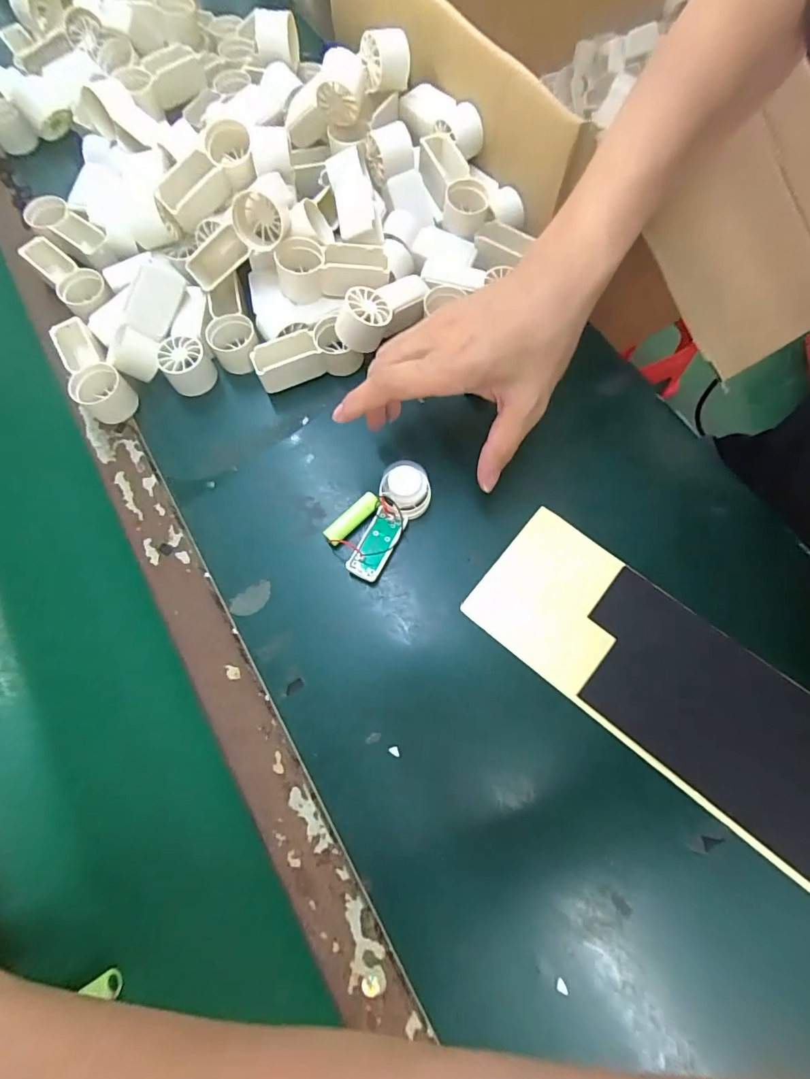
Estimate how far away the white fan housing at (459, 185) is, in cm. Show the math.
Endpoints: (430, 134), (473, 238)
True size ≈ 10.1 cm
Size in pixels = √((473 − 430)² + (238 − 134)²) = 113 px
Focal length ≈ 460 px
Distance = focal length × true size ÷ size in pixels = 460 × 10.1 ÷ 113 = 41.1 cm
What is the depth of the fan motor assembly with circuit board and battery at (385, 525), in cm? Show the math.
Endpoints: (345, 563), (429, 480)
True size ≈ 8.9 cm
Size in pixels = √((429 − 345)² + (563 − 480)²) = 118 px
Distance = focal length × true size ÷ size in pixels = 460 × 8.9 ÷ 118 = 34.7 cm
